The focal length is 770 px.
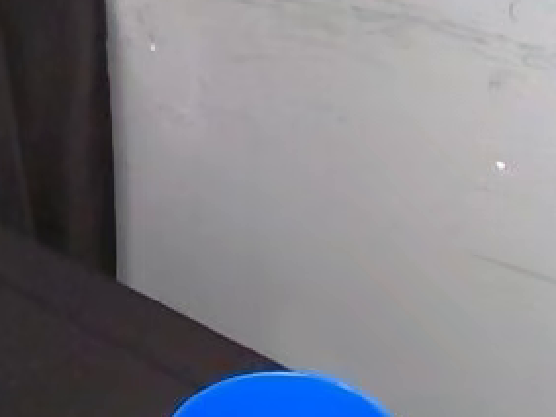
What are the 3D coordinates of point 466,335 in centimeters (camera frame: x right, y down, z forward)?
(17.5, 11.9, 72.8)

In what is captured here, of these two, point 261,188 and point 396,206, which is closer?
point 396,206

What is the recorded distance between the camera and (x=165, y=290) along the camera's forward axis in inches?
38.11

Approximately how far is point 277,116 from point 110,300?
1.036ft

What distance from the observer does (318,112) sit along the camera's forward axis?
2.444 feet

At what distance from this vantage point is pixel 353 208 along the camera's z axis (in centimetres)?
75.7

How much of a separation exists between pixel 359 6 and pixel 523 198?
0.709ft

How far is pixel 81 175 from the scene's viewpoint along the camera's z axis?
0.861 meters

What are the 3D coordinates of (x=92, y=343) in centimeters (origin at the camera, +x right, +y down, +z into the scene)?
(-11.7, 8.6, 48.0)

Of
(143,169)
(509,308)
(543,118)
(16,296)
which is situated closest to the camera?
(16,296)

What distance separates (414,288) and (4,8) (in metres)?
0.504

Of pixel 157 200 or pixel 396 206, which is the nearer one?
pixel 396 206

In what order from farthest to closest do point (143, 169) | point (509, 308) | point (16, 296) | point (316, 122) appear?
point (143, 169) → point (316, 122) → point (509, 308) → point (16, 296)

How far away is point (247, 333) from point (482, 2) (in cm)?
46.4

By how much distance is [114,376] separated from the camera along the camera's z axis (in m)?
0.451

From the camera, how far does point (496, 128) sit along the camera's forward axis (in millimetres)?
647

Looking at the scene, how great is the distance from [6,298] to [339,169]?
0.352 meters

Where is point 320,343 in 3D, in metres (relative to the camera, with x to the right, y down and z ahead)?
(0.045, 0.148, 0.843)

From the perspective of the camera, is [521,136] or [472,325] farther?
[472,325]

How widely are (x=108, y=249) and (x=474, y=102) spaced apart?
47.8 cm

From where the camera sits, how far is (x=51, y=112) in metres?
0.836

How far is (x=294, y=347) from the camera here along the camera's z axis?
0.870 meters

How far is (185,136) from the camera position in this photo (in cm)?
85.9
